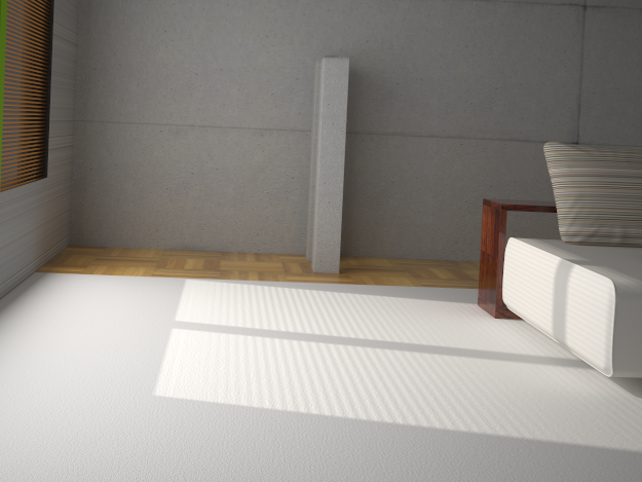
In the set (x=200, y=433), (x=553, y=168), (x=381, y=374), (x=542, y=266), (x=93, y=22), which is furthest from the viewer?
(x=93, y=22)

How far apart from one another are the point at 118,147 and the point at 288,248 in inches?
67.9

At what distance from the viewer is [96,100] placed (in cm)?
770

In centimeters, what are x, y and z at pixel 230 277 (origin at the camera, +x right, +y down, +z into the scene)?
(-67, 27, 671)

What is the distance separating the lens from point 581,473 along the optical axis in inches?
130

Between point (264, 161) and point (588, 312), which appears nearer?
point (588, 312)

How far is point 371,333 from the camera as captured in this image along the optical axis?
17.1 feet

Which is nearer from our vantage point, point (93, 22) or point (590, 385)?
point (590, 385)

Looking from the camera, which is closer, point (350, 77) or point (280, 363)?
point (280, 363)

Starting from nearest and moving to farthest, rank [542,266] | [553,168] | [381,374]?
[381,374] → [542,266] → [553,168]

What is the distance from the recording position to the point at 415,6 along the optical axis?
7.87 meters

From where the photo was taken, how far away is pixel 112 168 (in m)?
7.80

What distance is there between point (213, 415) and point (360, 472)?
74 centimetres

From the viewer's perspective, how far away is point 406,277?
714cm

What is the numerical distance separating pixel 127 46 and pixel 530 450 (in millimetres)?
5420

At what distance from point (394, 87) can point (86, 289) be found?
3.38m

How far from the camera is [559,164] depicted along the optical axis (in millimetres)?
5661

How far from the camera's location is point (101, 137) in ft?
25.4

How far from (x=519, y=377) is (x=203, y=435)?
5.68 feet

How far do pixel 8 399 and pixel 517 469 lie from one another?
1.98 meters

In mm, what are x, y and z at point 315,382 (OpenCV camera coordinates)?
(-26, 632, 4175)

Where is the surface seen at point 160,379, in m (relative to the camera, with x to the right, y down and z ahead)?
(-0.71, 0.61, 4.08)

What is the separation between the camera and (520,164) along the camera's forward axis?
8.15m
